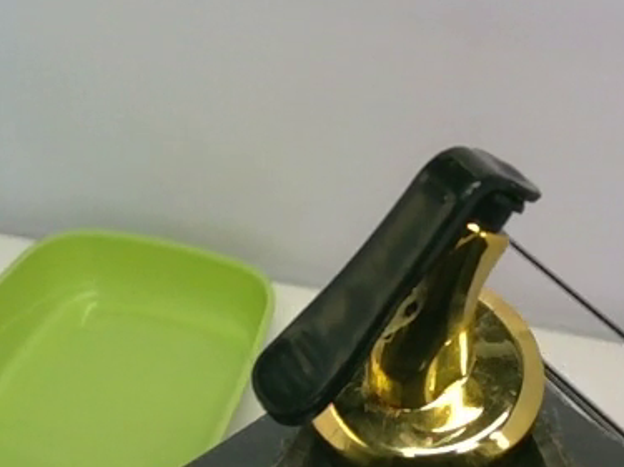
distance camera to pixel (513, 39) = 656 mm
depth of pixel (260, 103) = 762 mm
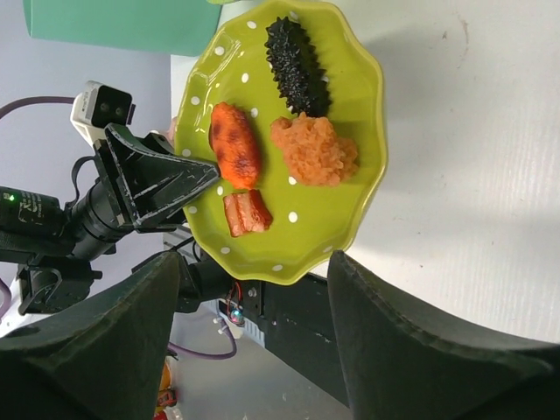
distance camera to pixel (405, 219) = 348 mm
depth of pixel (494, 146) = 285 mm
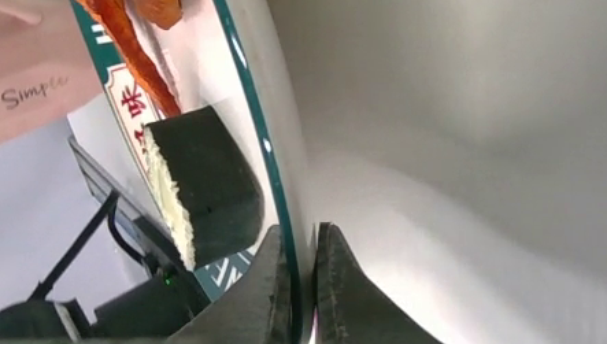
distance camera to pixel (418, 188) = 144 mm
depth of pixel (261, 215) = 180 mm
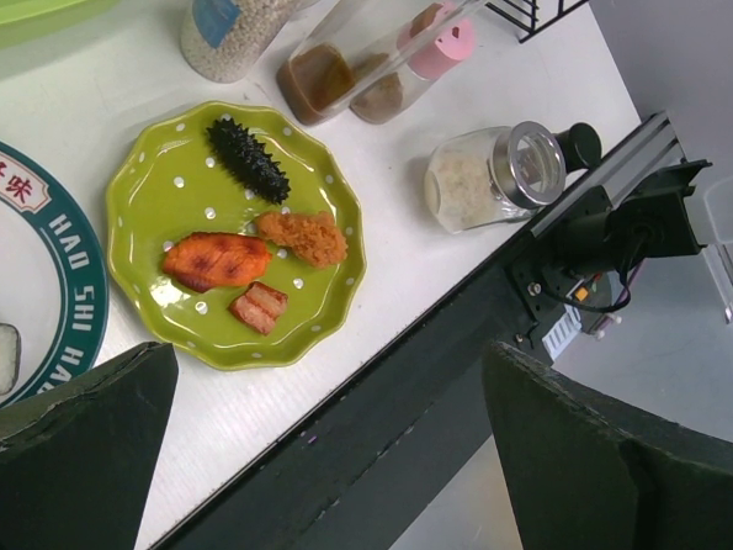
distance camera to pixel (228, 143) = 380 mm
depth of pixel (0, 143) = 301 mm
